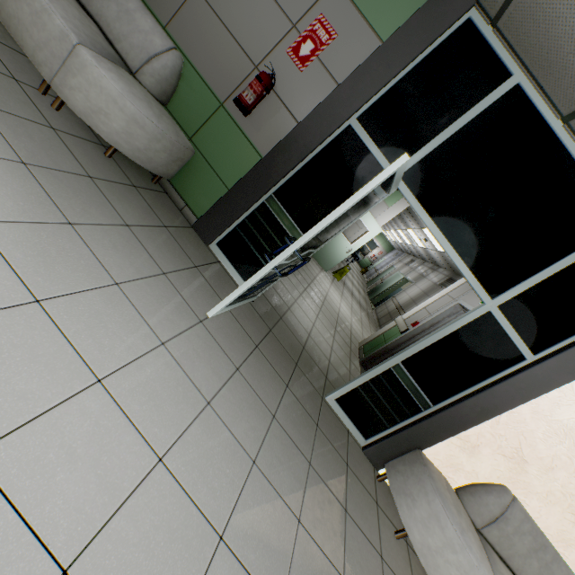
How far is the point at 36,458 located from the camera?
1.08 metres

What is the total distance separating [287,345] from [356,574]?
2017 mm

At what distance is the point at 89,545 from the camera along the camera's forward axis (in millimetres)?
1053

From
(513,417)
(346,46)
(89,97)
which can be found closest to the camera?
(89,97)

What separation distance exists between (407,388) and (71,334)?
10.2 ft

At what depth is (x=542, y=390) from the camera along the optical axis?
2809 millimetres

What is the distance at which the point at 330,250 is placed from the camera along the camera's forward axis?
8500 mm

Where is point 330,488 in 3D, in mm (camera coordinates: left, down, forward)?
(-361, 1698, 2432)

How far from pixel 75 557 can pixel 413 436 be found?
10.3 ft

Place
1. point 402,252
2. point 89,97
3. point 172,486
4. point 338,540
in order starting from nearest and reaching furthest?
point 172,486 → point 338,540 → point 89,97 → point 402,252

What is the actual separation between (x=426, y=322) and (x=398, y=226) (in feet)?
34.6

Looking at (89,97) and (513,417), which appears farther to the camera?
(513,417)

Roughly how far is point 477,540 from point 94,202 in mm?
4451

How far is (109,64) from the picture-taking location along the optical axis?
250 cm

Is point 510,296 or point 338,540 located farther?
point 510,296

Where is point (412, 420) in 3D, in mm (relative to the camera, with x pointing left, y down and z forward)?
(-1409, 1500, 3232)

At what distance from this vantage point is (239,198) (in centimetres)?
317

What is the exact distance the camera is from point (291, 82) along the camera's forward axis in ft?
9.40

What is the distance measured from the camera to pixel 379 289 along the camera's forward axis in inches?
585

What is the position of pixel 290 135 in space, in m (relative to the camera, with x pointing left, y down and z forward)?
(-0.03, -1.55, 2.93)

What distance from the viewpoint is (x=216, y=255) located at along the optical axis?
11.1ft

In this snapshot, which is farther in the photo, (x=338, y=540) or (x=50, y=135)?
(x=50, y=135)

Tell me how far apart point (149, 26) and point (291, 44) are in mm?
1441
